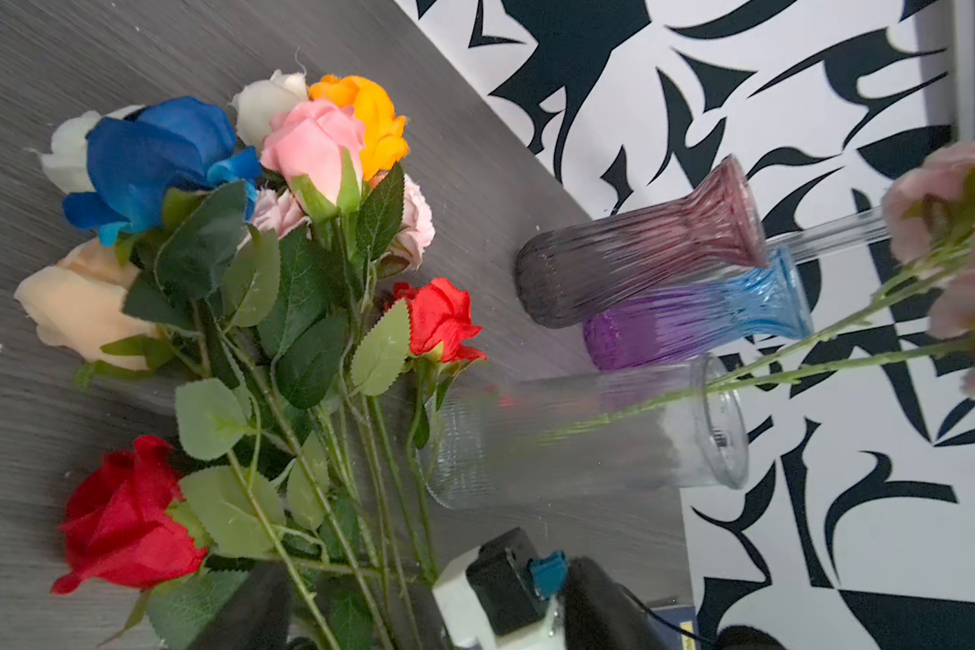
If you walked around to the far side and faced the camera, would the purple vase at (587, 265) be on your left or right relative to the red rose at (126, 544)?
left
If the red rose at (126, 544) were turned to face the purple vase, would it be facing to the right or left in the photo?
right
In top-left-origin pixel coordinates, would checking whether the y of the red rose at (126, 544) exceeds the y of the purple vase return true?
yes
